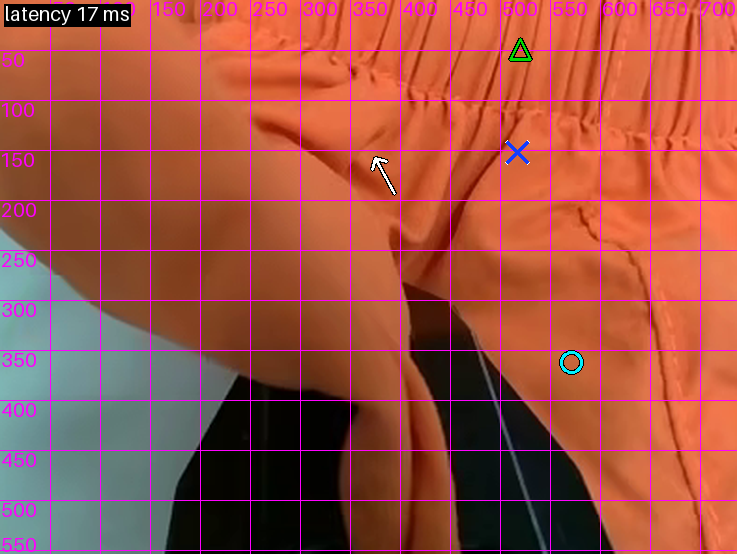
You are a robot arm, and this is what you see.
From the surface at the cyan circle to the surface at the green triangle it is 0.04 m.
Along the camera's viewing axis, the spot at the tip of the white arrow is 0.10 m out.
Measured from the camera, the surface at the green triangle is 0.11 m away.
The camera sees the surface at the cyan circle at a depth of 0.09 m.
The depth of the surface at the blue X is 0.11 m.
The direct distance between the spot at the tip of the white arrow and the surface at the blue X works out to 0.02 m.
